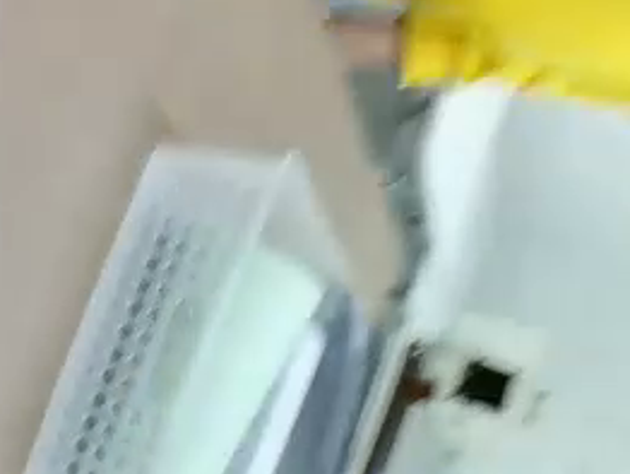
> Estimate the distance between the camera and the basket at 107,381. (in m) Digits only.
0.41
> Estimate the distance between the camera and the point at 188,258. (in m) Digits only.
0.42
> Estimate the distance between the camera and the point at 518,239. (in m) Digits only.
3.83
